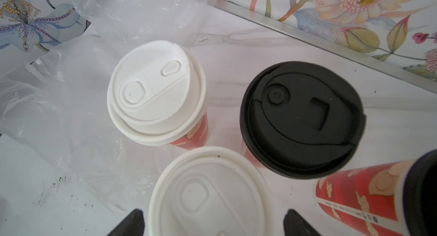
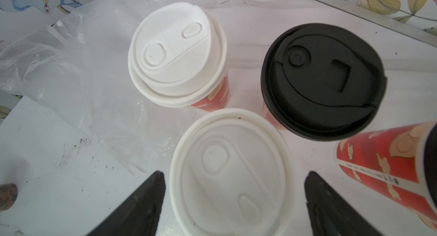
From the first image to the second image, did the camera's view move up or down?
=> down
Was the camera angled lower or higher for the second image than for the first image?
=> lower
